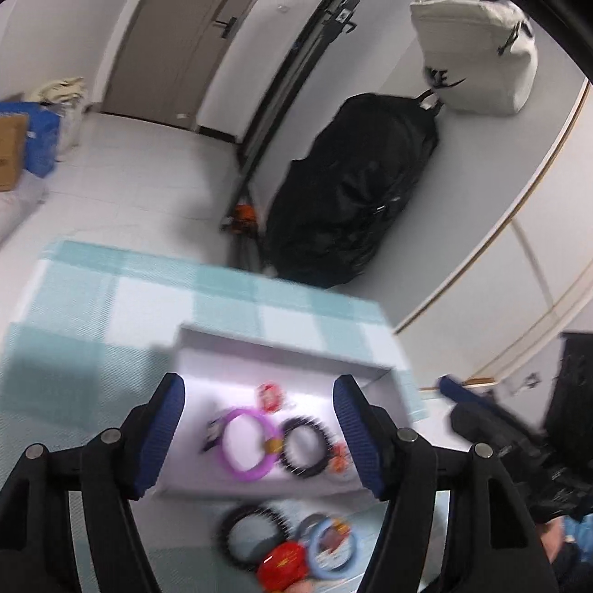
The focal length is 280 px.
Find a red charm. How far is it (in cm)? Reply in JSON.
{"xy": [269, 392], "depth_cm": 21.0}
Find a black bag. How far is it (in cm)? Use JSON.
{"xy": [340, 198], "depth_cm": 43.1}
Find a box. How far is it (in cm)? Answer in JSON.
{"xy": [44, 151], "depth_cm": 74.7}
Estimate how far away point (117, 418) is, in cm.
16.2
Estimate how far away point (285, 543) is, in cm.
13.6
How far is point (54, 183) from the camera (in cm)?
87.9
